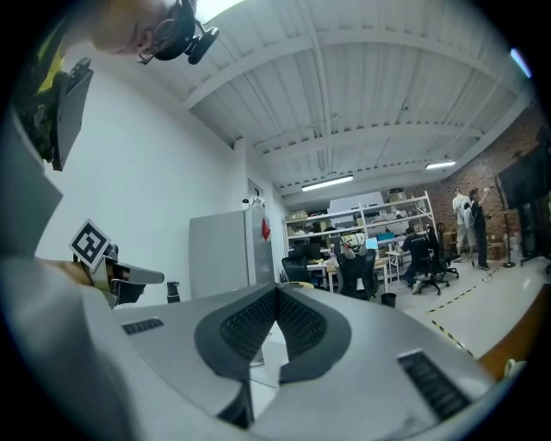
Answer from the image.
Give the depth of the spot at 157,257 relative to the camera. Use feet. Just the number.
2.3
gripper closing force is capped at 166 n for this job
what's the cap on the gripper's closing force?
the closing force is capped at 166 n.
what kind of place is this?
it's a workshop or lab-style room with desks, office chairs and shelving.
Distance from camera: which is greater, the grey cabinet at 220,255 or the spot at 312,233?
spot at 312,233
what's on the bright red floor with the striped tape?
the floor is pale, not red
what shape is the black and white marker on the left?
square, tilted like a diamond
